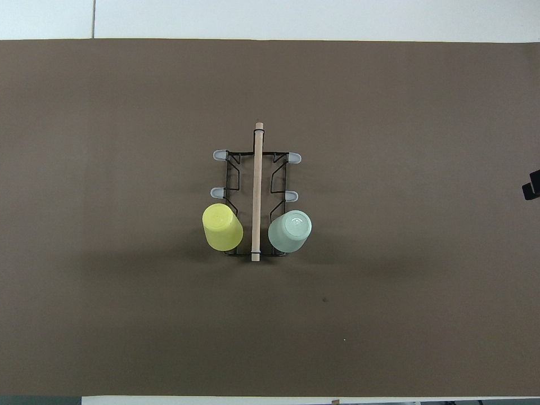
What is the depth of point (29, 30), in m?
0.913
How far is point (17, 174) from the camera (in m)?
0.870
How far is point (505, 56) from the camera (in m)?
0.897
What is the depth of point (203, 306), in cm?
83.7
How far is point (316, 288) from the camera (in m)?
0.839
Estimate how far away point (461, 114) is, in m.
0.879
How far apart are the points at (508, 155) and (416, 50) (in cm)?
31.7
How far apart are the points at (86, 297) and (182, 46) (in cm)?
60.1
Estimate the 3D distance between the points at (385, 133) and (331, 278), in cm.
34.9
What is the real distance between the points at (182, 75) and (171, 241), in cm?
38.4
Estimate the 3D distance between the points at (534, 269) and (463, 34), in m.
0.557
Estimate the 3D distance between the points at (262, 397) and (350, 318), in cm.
25.0
